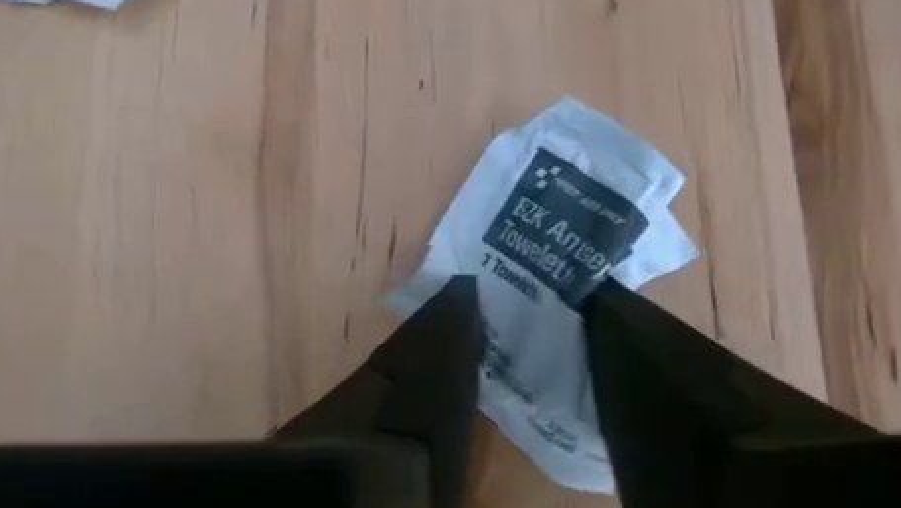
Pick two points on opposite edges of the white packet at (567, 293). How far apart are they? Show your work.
Actual span: about 4.9 cm
Edge pixels: (487, 414), (661, 154)
Span in pixels = sqrt((661 - 487)^2 + (414 - 154)^2) = 313 px
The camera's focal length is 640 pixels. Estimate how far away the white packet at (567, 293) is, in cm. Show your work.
Distance from the camera = focal length * actual span / span in pixels = 640 * 4.9 / 313 = 10.0 cm
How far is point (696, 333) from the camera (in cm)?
8.0
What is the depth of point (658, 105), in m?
0.107
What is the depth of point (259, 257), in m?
0.102
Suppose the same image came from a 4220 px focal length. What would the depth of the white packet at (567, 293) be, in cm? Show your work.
Distance from the camera = focal length * actual span / span in pixels = 4220 * 4.9 / 313 = 66.1 cm
